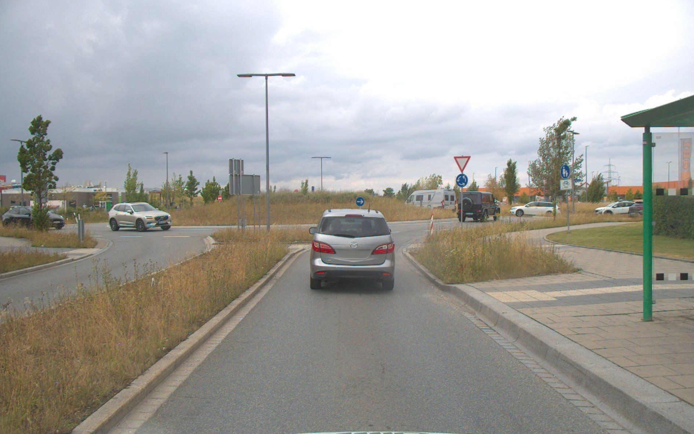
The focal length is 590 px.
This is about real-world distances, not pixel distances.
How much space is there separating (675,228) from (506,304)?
16.0 meters

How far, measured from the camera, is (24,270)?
17.0m

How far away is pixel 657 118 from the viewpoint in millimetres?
6780

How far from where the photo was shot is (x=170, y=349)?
6.23 m

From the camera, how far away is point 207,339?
7.02 meters

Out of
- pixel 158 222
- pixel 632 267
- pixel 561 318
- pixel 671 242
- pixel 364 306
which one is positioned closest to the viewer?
pixel 561 318

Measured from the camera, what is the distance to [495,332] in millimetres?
7827

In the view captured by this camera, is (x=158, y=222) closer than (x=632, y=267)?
No

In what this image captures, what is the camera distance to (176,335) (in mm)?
6656

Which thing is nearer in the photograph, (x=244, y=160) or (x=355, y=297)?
(x=355, y=297)

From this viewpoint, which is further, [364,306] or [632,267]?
[632,267]

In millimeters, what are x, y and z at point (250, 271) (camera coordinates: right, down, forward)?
(-2066, 1113, 12700)

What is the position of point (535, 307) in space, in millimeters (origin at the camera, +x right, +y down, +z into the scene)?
(2730, 1243, 8512)

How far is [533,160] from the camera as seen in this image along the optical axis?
246 feet

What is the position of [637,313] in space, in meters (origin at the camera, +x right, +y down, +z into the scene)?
(3.75, 1.18, 7.58)

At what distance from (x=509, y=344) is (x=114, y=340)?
445cm

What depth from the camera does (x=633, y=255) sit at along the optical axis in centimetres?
1527

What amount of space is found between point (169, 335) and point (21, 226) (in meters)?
33.5

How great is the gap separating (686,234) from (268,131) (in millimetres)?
17041

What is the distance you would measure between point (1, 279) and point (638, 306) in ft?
49.3

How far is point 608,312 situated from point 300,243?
17589 millimetres

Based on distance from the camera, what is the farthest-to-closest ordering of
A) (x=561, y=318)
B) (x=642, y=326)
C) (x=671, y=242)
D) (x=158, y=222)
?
(x=158, y=222) → (x=671, y=242) → (x=561, y=318) → (x=642, y=326)

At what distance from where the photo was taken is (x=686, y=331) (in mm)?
6425
